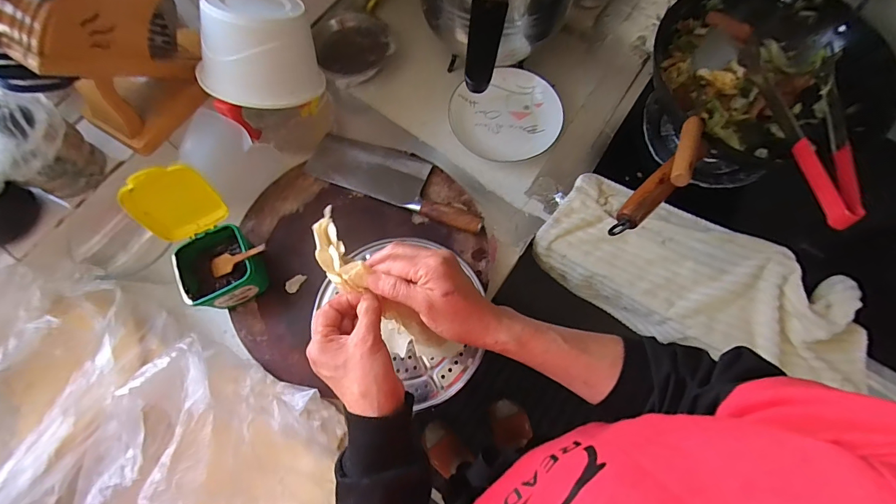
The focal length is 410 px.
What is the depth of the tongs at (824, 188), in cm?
53.5
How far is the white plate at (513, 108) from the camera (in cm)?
73.1
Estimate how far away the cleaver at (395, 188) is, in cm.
65.3
